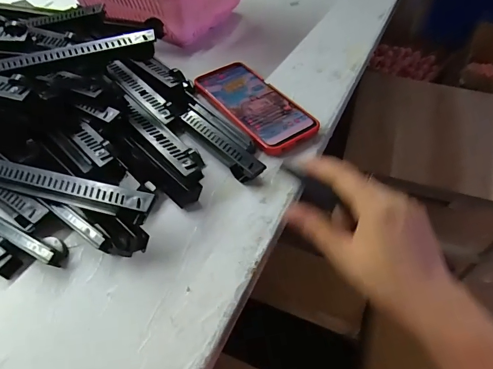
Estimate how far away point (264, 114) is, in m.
0.444
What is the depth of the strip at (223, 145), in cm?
40.3
